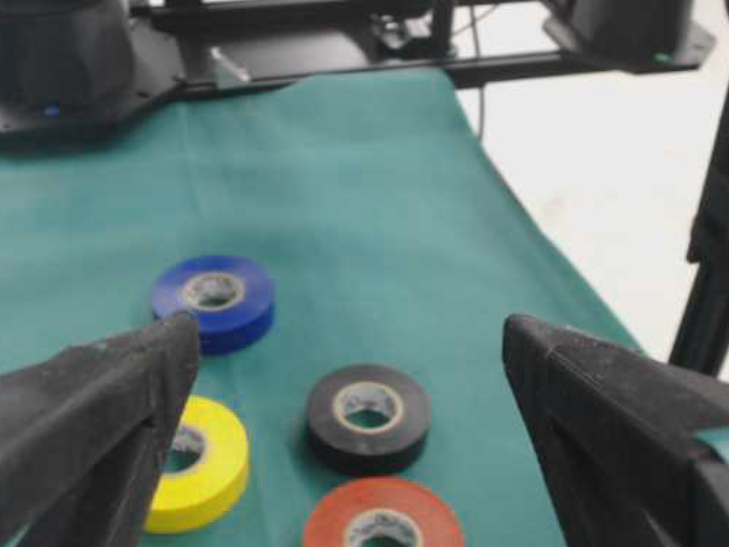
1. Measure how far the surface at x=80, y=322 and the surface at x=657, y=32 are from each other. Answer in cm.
58cm.
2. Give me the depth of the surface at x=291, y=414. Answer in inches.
20in.
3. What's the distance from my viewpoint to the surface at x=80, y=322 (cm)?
56cm.
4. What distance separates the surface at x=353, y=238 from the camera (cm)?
64cm.
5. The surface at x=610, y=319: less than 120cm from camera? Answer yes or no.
Yes.
